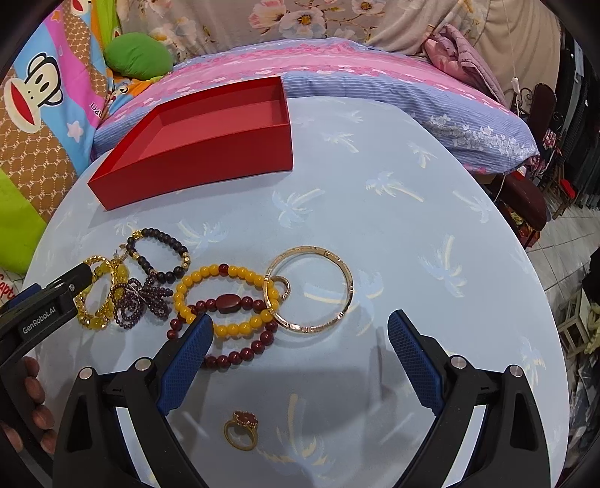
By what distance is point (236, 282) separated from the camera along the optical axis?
0.154 m

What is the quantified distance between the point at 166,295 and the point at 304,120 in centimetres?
27.8

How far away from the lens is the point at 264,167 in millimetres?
212

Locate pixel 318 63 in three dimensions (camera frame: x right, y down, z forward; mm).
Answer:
(47, -496, 462)

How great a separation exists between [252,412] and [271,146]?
20.4 cm

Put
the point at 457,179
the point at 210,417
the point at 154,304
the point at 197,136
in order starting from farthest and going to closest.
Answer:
the point at 197,136 → the point at 457,179 → the point at 154,304 → the point at 210,417

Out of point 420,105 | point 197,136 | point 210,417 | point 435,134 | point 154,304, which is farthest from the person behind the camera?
point 435,134

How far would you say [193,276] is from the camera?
0.151m

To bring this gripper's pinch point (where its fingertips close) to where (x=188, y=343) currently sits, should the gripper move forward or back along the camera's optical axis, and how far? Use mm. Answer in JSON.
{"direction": "back", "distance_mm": 44}

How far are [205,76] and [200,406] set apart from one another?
709 millimetres

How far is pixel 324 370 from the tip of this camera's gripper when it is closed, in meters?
0.034

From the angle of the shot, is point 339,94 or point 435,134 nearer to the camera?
point 339,94

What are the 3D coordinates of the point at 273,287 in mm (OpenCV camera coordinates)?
(-17, 21, 141)

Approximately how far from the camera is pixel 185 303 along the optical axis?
0.478 feet

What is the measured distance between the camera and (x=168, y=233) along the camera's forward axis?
0.598 ft

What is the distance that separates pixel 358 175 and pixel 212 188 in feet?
0.469

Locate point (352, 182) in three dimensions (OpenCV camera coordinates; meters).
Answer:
(0.048, -0.065, 0.205)

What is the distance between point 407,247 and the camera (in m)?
0.162

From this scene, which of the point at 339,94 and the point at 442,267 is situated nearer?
the point at 442,267

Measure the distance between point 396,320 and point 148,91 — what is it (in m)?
0.873

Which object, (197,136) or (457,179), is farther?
(197,136)

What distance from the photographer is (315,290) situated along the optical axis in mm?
148

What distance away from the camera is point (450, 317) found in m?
0.129

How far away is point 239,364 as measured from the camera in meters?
0.122

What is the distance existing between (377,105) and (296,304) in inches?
14.73

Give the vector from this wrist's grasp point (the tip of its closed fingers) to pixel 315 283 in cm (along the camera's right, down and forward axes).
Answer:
(0.8, -1.6, 2.1)

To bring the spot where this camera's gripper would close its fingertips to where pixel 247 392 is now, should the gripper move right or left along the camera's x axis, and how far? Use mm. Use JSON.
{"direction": "left", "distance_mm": 32}
